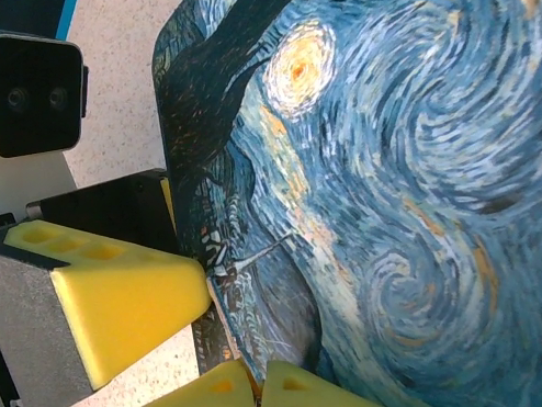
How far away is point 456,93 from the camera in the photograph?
80 millimetres

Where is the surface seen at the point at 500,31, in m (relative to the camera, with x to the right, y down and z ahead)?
(0.039, -0.029, 0.076)

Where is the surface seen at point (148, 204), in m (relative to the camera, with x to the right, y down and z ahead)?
(-0.057, 0.001, 0.197)

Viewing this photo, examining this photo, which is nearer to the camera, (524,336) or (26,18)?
(524,336)

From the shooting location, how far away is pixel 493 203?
7.3 cm

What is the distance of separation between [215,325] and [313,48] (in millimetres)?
76

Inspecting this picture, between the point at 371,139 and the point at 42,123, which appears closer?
the point at 371,139

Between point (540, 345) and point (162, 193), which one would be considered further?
point (162, 193)

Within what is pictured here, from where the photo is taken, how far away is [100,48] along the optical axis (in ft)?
1.312

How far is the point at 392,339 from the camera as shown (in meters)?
0.077

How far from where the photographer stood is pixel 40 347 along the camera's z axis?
0.111 metres

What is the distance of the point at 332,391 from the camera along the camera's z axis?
7.5cm

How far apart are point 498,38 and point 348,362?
64mm

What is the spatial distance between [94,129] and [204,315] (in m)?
0.313

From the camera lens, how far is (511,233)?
0.070 m

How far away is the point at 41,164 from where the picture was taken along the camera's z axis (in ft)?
0.597

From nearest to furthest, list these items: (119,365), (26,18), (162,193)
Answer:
(119,365), (162,193), (26,18)

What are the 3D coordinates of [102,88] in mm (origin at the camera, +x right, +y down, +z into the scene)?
(-151, -103, 383)

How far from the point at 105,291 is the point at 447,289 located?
7.9cm

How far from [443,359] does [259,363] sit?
4.3 centimetres

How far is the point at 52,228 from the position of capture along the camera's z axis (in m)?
0.129

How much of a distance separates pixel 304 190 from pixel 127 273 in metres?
0.050

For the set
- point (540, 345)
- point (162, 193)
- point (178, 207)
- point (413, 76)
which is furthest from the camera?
point (162, 193)
